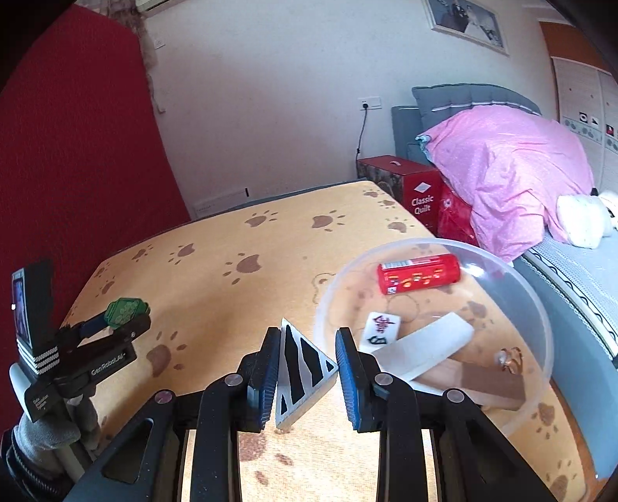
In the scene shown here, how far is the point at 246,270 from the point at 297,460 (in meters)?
0.246

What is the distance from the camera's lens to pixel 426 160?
4.302ft

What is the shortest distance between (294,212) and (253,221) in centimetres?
8.0

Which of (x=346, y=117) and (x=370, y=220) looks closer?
(x=370, y=220)

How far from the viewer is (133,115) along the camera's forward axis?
0.865 metres

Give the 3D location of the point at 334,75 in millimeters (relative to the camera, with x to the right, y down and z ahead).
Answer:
(161, -1151, 1260)

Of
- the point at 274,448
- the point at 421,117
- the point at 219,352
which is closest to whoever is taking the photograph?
the point at 274,448

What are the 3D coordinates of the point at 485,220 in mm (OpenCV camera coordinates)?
(812, -163, 887)

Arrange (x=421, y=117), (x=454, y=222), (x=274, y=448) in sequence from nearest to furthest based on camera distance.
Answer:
(x=274, y=448), (x=454, y=222), (x=421, y=117)

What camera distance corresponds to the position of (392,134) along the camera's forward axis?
1.511 meters

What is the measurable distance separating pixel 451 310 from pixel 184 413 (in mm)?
240

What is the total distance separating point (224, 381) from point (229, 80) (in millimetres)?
1643

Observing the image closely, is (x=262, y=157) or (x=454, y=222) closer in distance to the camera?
(x=454, y=222)

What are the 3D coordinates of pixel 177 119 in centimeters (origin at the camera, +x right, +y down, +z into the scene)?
(-83.8, -87.0, 121.2)

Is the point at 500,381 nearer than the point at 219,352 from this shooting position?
Yes

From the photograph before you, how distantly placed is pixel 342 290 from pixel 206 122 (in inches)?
59.27

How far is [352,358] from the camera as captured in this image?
0.278 feet

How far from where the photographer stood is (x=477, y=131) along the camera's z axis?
95.3 centimetres

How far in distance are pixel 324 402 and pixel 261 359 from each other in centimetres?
11.4

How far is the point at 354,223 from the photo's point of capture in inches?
14.93

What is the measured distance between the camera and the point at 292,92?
4.222 feet

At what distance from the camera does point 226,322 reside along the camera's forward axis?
25.0 centimetres

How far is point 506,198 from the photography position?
749mm
